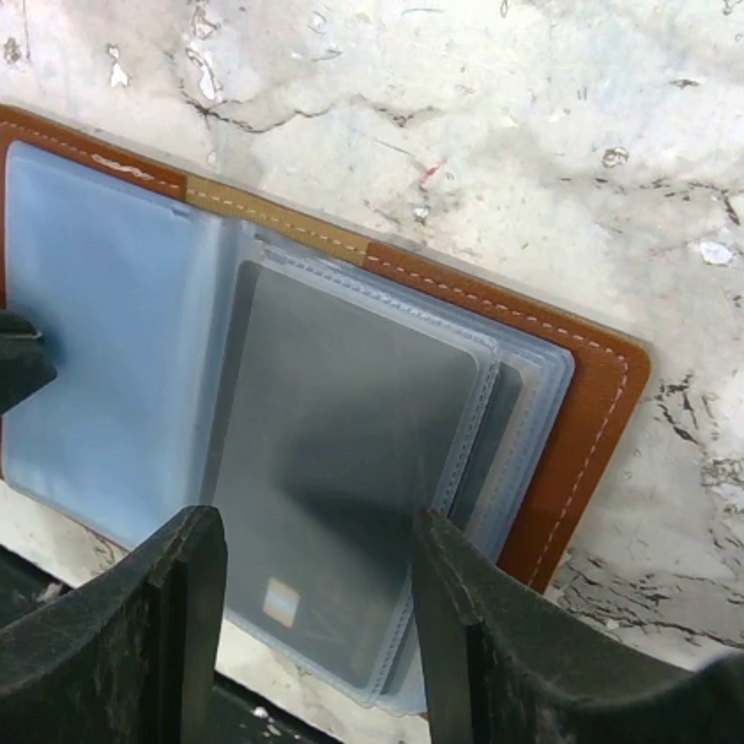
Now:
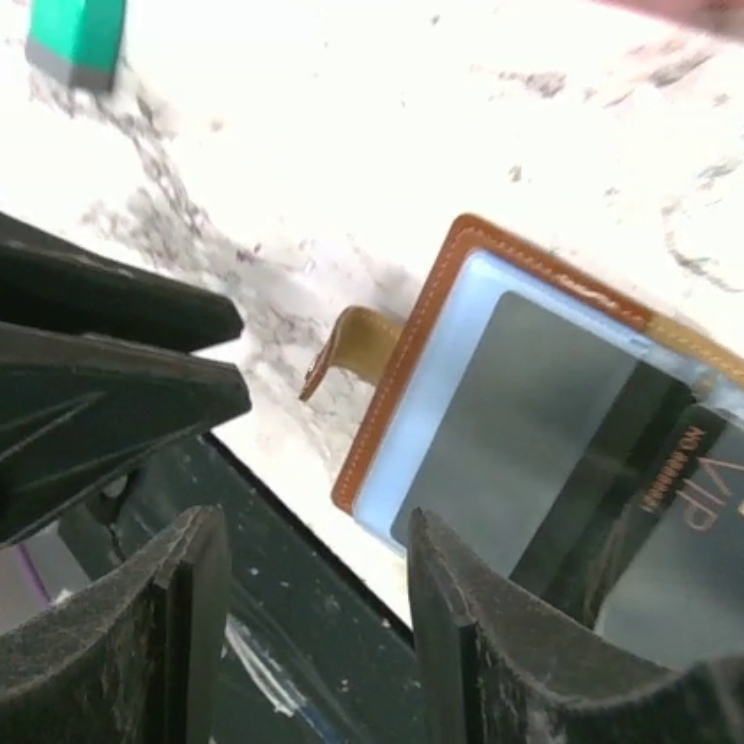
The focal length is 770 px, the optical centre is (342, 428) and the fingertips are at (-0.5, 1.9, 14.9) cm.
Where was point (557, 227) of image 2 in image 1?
[76, 100]
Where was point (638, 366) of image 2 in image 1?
[195, 239]
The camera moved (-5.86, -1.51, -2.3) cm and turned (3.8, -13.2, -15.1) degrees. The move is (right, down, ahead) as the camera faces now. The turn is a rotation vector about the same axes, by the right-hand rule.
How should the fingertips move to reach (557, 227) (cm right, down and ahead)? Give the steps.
Match in image 1: (76, 100)
Lens distortion: small
Without the rotation = (76, 100) rotated by (-3.8, 13.2, 15.1) degrees = (346, 138)
Shift in x = 346 - 557 = -211 px
Pixels from centre = 346 - 342 = 4 px
Depth = (focal length * move right - pixels from centre * move ahead) / shift = (770 * (-5.86) - 4 * (-2.3)) / (-211) = (-4512.2 - (-9.2)) / (-211) = -4503 / (-211) = 21.3 cm
Right of the camera = (x - centre x) * depth / focal length = (557 - 342) * 21.3 / 770 = 5.9 cm
Down from the camera = (y - centre y) * depth / focal length = (227 - 428) * 21.3 / 770 = -5.6 cm
From the fingertips = (right, down, depth) - fingertips = (5.9, -5.6, 21.3) - (-0.5, 1.9, 14.9) = (6.4, -7.5, 6.4) cm
Would the fingertips close on that exact spot? no
